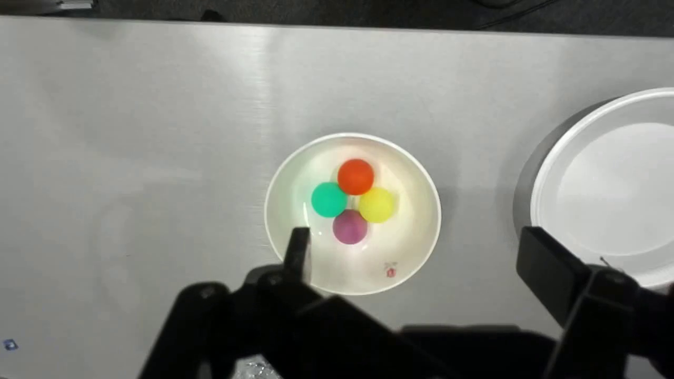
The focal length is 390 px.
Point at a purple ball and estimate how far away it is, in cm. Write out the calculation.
Location: (350, 227)
Edges: (338, 215), (360, 241)
Size in pixels = √((360 - 338)² + (241 - 215)²) = 34 px
Physical size ≈ 3.8 cm
Distance from the camera = focal length · physical size / size in pixels = 390 · 3.8 / 34 = 43.6 cm
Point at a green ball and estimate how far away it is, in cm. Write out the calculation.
Location: (329, 200)
Edges: (316, 186), (339, 213)
Size in pixels = √((339 - 316)² + (213 - 186)²) = 35 px
Physical size ≈ 3.9 cm
Distance from the camera = focal length · physical size / size in pixels = 390 · 3.9 / 35 = 43.5 cm
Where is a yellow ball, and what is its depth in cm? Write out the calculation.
Location: (376, 205)
Edges: (362, 216), (393, 193)
Size in pixels = √((393 - 362)² + (216 - 193)²) = 39 px
Physical size ≈ 4.2 cm
Distance from the camera = focal length · physical size / size in pixels = 390 · 4.2 / 39 = 42.0 cm
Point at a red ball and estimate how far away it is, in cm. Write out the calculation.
Location: (356, 177)
Edges: (337, 177), (374, 177)
Size in pixels = 374 - 337 = 37 px
Physical size ≈ 3.9 cm
Distance from the camera = focal length · physical size / size in pixels = 390 · 3.9 / 37 = 41.1 cm
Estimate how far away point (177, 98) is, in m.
0.439
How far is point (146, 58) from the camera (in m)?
0.429
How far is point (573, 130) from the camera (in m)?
0.388
